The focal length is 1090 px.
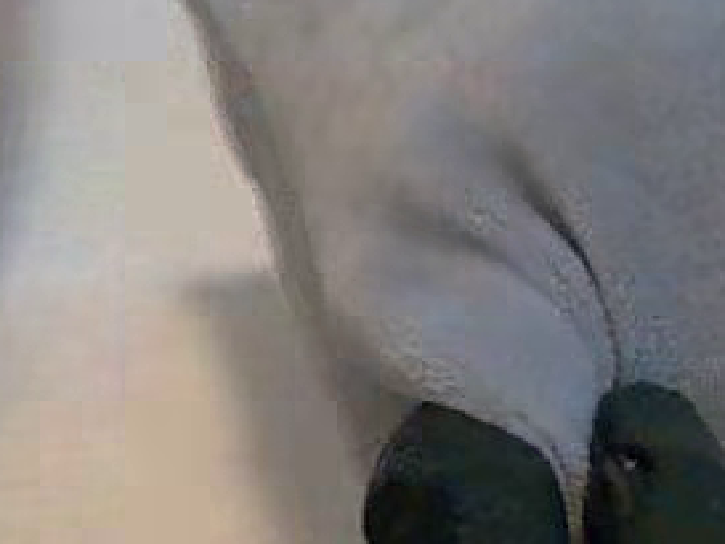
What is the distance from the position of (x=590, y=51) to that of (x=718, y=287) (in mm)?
39

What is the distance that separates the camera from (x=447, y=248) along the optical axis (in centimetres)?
10.7

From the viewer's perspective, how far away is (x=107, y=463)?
373mm

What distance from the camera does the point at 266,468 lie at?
0.366 meters

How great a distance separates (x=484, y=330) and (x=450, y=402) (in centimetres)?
1.1

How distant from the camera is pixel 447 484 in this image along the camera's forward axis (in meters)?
0.074

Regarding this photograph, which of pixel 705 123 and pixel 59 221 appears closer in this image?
pixel 705 123

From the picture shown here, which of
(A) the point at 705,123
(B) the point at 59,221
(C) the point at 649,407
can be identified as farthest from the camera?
(B) the point at 59,221

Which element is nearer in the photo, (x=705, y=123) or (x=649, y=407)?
(x=649, y=407)

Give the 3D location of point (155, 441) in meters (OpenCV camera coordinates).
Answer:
(-0.070, 0.059, 0.380)

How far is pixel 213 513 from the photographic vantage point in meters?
0.352

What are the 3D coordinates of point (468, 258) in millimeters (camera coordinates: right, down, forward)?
(10, -1, 105)

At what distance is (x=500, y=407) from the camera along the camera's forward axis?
0.275 feet

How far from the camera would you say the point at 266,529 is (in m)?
0.346

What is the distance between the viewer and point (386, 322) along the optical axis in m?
0.097

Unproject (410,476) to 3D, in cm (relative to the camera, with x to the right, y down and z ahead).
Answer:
(0.4, 1.5, 7.7)

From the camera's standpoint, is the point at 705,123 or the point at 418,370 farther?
the point at 705,123

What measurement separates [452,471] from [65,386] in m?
0.350

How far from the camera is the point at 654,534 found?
6.8 cm

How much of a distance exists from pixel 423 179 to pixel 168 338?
1.044ft

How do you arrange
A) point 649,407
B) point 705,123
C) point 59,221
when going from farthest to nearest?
1. point 59,221
2. point 705,123
3. point 649,407

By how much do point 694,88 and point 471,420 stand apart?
0.194ft

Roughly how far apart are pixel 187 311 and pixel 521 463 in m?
0.365
